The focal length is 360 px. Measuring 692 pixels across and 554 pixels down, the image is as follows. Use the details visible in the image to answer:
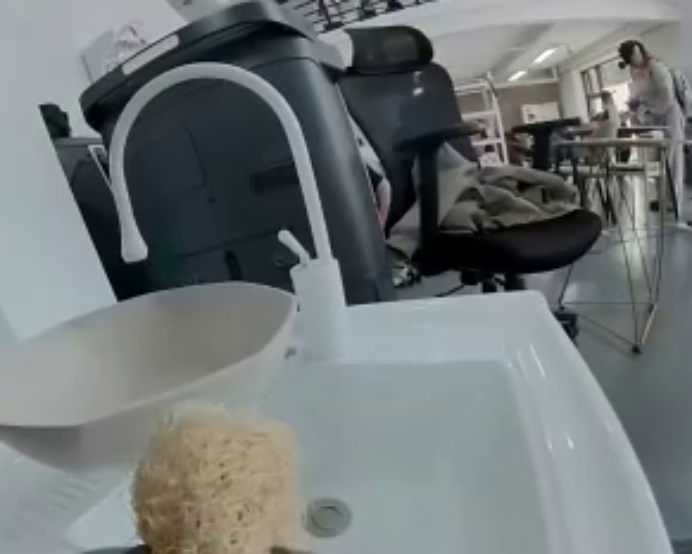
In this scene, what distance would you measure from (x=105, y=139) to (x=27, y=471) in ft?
2.472

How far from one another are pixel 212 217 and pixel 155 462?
0.713 meters

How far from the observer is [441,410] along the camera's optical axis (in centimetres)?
33.0

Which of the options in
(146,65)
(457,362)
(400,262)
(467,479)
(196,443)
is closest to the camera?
(196,443)

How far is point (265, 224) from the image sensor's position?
2.397 feet

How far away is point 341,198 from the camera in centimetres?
76.7

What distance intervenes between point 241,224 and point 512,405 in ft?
1.954

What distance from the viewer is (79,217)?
1.882 ft

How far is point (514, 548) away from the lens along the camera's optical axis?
0.178m

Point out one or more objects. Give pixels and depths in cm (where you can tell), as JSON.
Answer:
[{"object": "white faucet", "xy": [124, 189], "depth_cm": 34.6}, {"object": "drain", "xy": [326, 517], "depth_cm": 22.7}, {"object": "tan loofah scrubber", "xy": [210, 536], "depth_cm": 7.3}, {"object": "pan", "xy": [124, 369]}]

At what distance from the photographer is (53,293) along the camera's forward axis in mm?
487

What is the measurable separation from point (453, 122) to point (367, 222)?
793 millimetres

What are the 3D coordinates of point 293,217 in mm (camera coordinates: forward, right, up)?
(723, -98, 118)

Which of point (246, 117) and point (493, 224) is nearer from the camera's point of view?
point (246, 117)

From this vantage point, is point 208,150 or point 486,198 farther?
point 486,198

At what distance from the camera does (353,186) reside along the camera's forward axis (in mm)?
785

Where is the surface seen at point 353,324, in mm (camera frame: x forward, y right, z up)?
(480, 10, -61)

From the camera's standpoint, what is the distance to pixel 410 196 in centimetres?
124.1
